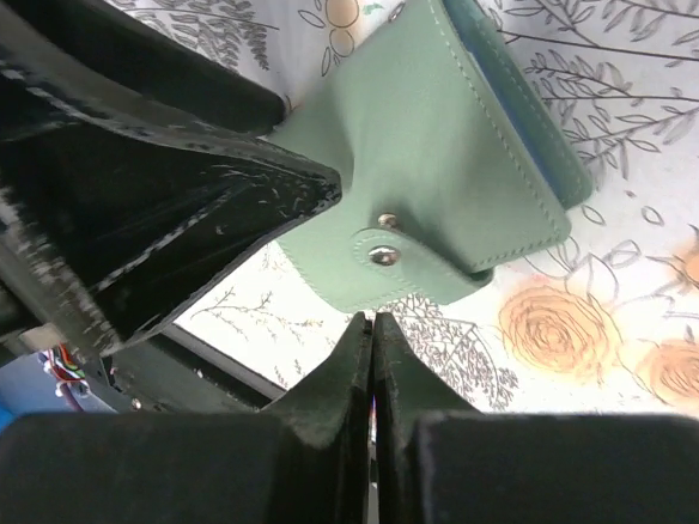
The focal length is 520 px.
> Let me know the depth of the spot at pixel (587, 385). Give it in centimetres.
17.4 cm
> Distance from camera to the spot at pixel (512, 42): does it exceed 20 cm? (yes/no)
no
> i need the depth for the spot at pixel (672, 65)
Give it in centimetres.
11.9 cm
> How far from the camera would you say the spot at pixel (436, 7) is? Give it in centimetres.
13.3 cm
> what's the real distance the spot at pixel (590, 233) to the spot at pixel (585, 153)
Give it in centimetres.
2.5 cm
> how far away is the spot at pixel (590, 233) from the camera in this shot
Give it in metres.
0.149 m
